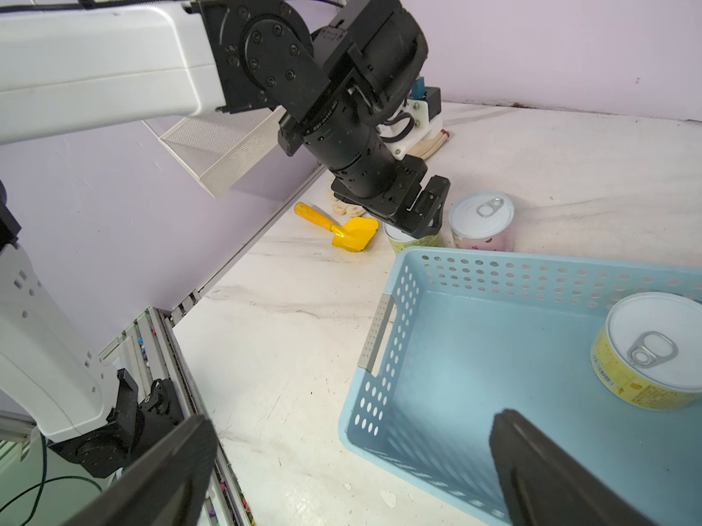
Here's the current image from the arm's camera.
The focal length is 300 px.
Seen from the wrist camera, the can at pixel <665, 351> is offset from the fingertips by 242 mm right.
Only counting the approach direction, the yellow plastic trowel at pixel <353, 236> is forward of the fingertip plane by 420 mm.
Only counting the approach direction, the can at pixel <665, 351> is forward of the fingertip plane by 114 mm.
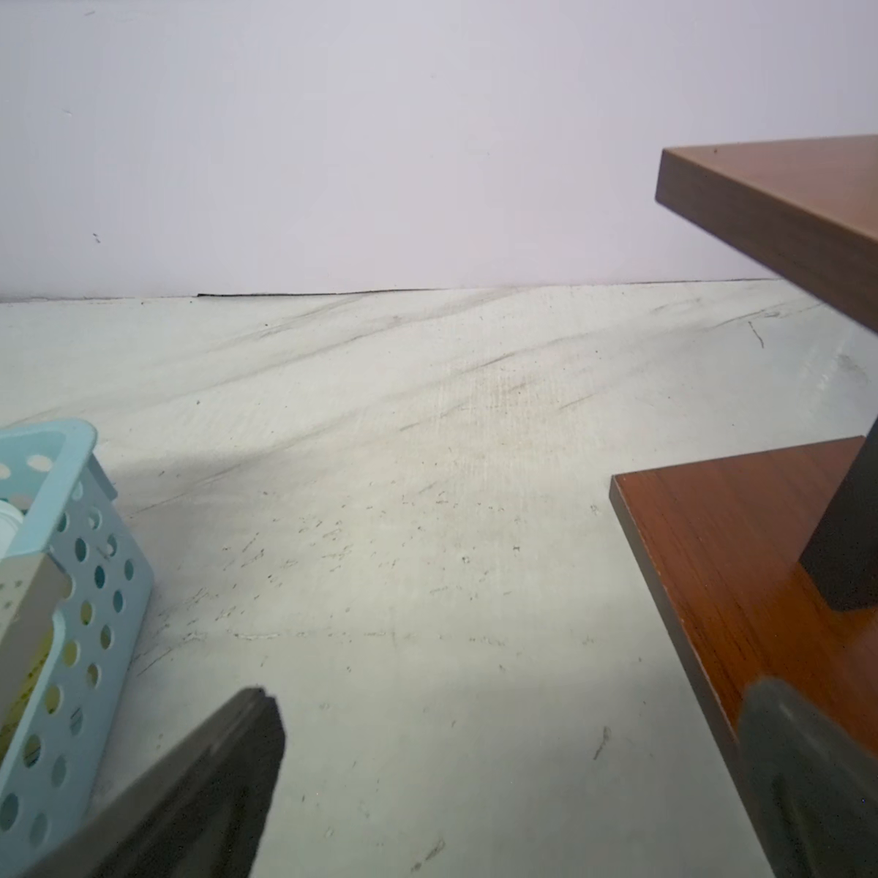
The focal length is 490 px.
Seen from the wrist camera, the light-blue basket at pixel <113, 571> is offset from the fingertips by 160 mm left.
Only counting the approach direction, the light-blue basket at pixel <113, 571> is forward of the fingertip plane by 89 mm.
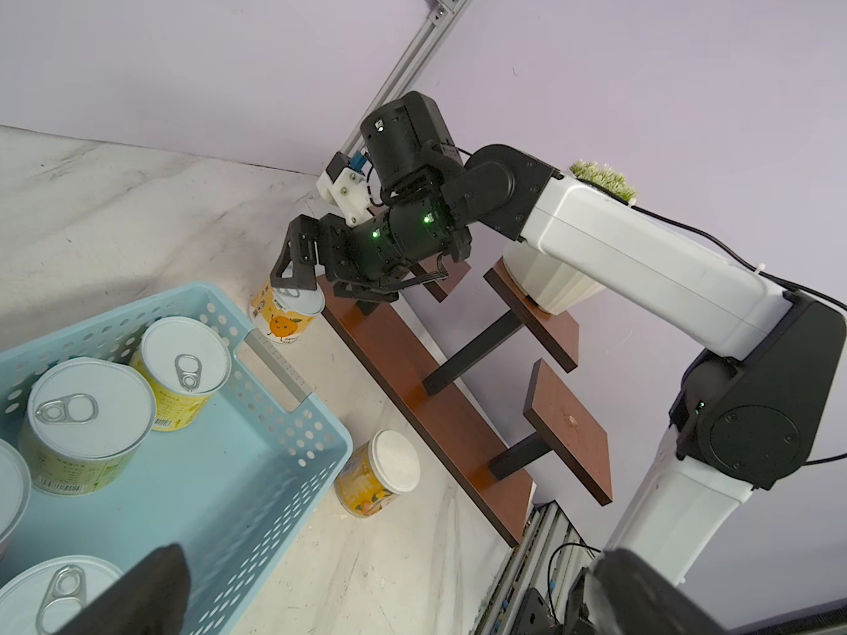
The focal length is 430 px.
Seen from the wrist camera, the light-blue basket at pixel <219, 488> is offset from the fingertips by 160 mm left.
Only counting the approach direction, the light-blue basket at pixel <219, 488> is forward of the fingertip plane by 222 mm.
